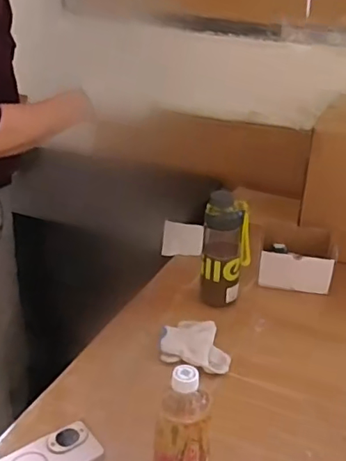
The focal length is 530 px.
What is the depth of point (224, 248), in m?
0.948
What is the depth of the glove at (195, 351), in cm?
90.2
